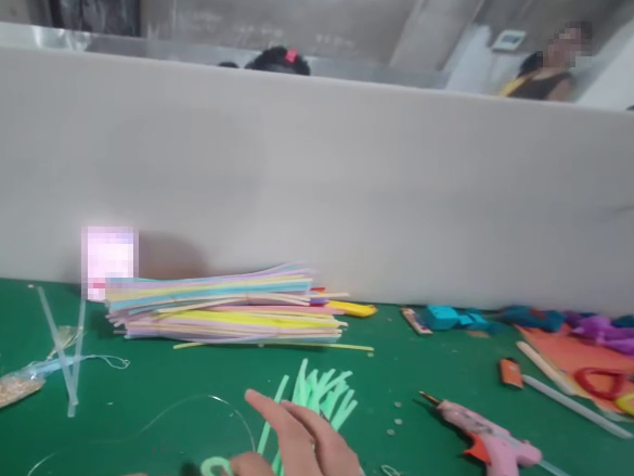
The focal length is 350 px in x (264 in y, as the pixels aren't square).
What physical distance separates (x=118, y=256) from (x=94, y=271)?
48 millimetres

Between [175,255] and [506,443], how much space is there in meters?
0.489

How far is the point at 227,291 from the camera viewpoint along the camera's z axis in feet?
1.569

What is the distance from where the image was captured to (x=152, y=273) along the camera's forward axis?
1.596ft

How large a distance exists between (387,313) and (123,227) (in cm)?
48.5

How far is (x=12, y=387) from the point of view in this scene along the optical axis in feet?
0.857

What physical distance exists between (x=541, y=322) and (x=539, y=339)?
4.0cm

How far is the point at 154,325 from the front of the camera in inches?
16.10

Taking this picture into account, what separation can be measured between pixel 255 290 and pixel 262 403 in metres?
0.285

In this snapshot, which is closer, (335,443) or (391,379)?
(335,443)

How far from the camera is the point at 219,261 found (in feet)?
1.662

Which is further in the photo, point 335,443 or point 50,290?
point 50,290

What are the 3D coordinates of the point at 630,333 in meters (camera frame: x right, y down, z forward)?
(0.492, 0.221, 0.725)

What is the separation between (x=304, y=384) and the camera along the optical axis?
39.8cm

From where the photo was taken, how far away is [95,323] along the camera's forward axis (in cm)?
41.0

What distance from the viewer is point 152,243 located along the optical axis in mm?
471

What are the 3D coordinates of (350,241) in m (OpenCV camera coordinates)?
(0.045, 0.009, 0.571)

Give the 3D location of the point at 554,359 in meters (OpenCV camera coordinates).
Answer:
(0.350, 0.254, 0.629)

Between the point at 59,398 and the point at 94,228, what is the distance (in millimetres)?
307

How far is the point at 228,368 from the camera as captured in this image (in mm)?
402
